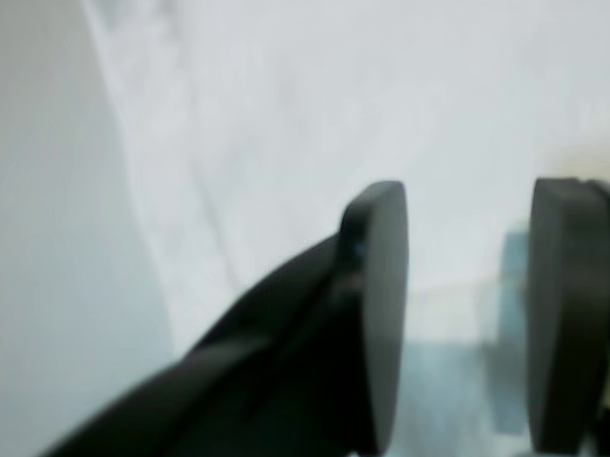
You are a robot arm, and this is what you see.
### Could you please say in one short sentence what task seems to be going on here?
The gripper seems to be handling or about to handle some fabric.

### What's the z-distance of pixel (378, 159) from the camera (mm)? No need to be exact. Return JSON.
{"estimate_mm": 163}

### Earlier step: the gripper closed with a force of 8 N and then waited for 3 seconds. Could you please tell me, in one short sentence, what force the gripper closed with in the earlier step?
The gripper closed with a force of 8 N.

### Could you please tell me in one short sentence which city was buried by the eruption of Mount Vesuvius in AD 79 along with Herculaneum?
Pompeii was buried along with Herculaneum.

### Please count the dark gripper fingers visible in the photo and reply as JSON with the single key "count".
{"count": 2}

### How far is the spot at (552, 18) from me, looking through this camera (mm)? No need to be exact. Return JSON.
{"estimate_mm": 141}

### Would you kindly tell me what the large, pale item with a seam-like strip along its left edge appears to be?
A white piece of cloth

